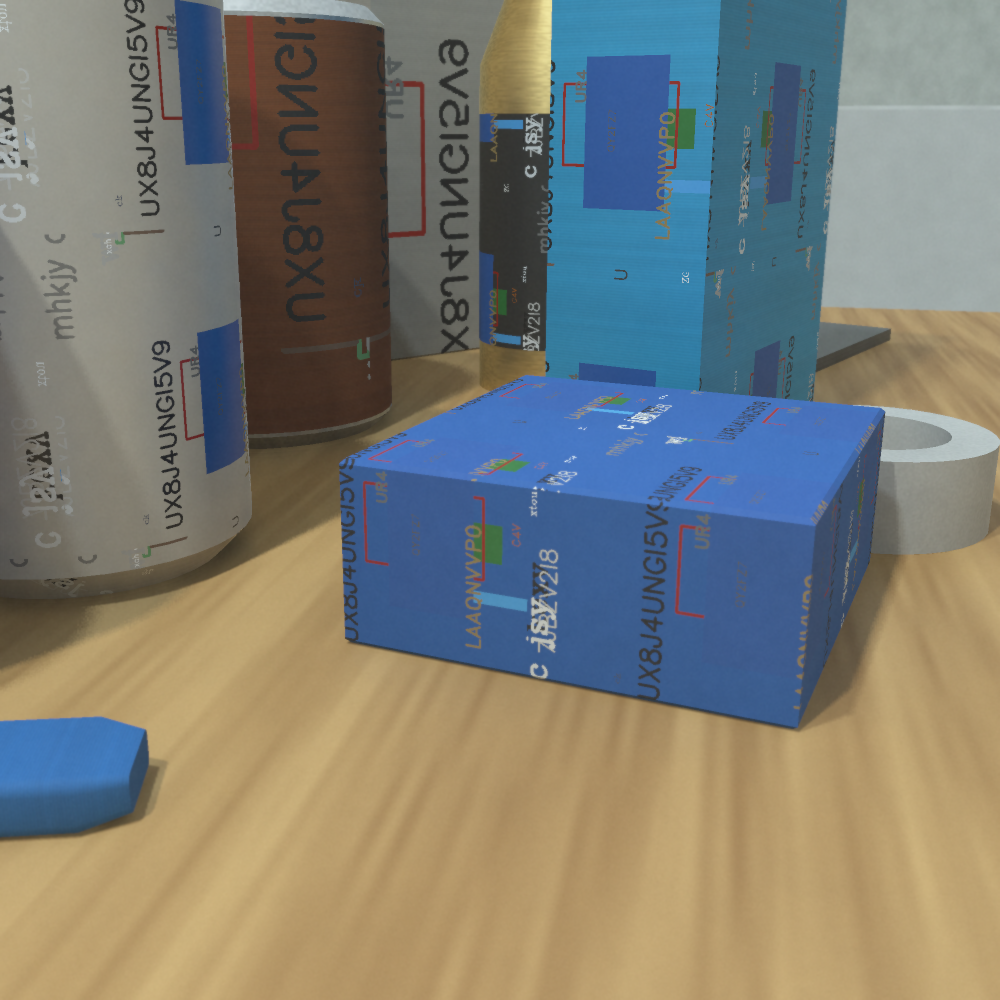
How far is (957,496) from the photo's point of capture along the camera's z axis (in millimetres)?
238

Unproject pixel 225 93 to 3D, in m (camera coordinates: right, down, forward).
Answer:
(-0.049, -0.073, 0.215)

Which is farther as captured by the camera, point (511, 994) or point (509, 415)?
point (509, 415)

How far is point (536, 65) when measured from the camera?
346 mm

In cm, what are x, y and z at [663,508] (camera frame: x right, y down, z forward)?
(2.3, 0.1, 16.7)

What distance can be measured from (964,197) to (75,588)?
62.51 inches

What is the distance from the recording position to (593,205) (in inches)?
10.46

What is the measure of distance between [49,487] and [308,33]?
14.1 centimetres

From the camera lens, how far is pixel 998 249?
1580 millimetres

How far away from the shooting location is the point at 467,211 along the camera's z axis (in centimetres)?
43.8

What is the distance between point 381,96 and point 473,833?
0.738 ft

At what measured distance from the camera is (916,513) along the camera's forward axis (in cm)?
23.7

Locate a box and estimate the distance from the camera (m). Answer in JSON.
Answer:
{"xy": [618, 540], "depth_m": 0.171}

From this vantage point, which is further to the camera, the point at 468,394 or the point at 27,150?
the point at 468,394

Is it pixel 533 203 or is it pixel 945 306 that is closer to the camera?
pixel 533 203

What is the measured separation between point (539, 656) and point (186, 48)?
115 millimetres

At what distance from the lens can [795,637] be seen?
0.540ft

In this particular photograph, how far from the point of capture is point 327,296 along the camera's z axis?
306 mm
